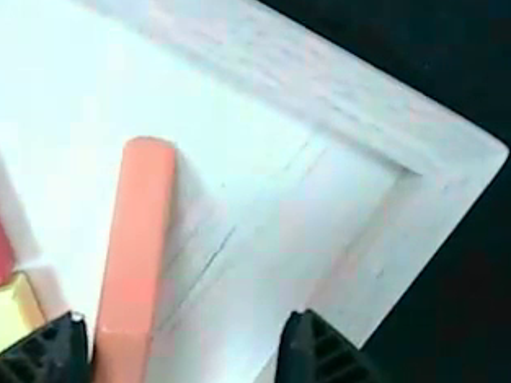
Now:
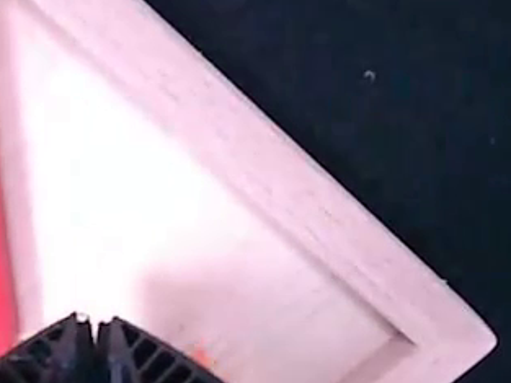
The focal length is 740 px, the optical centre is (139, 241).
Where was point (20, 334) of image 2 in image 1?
[21, 259]
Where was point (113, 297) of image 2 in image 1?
[98, 199]
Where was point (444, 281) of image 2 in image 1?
[440, 102]
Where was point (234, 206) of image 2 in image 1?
[194, 75]
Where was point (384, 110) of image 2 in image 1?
out of view
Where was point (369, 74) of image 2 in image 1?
out of view
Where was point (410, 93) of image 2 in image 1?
out of view
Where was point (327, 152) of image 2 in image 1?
out of view
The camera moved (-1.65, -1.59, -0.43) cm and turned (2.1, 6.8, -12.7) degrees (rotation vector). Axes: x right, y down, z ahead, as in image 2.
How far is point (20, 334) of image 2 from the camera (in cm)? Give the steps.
Match in image 1: (21, 259)
Lens distortion: small
Corrected for the turn = (21, 259) rotated by (-2.1, -6.8, 12.7) degrees = (-75, 250)
Disparity in x = -75 − 20 = -95 px
Pixels from centre = -75 − 139 = -214 px
Depth = (focal length × move right − pixels from centre × move ahead) ÷ disparity = (740 × (-1.65) − (-214) × (-0.43)) ÷ (-95) = (-1221 − 92.02) ÷ (-95) = -1313.02 ÷ (-95) = 13.8 cm
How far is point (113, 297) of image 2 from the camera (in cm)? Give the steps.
Match in image 1: (98, 199)
Lens distortion: small
Corrected for the turn = (98, 199) rotated by (-2.1, -6.8, 12.7) degrees = (17, 208)
Disparity in x = 17 − 113 = -96 px
Pixels from centre = 17 − 139 = -122 px
Depth = (focal length × move right − pixels from centre × move ahead) ÷ disparity = (740 × (-1.65) − (-122) × (-0.43)) ÷ (-96) = (-1221 − 52.46) ÷ (-96) = -1273.46 ÷ (-96) = 13.3 cm
